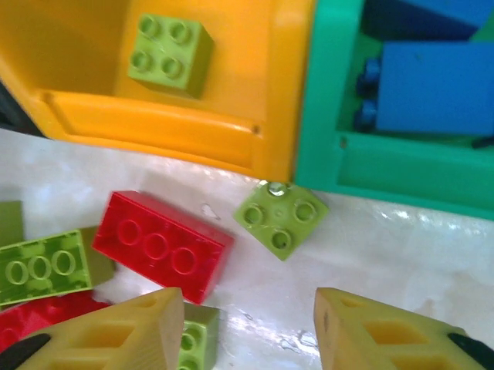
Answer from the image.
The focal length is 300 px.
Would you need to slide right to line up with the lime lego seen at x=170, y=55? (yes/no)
No

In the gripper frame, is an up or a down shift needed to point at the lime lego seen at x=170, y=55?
You'd move up.

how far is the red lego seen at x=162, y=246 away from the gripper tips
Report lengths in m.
Looks like 0.069 m.

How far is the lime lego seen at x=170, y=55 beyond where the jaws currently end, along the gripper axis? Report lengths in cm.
The lime lego seen at x=170, y=55: 8.5 cm.

